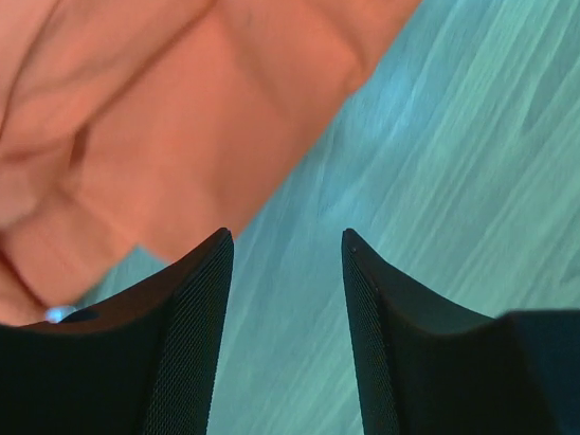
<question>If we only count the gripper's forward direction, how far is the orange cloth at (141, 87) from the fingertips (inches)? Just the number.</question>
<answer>2.0</answer>
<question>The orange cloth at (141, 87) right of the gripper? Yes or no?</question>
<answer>No</answer>
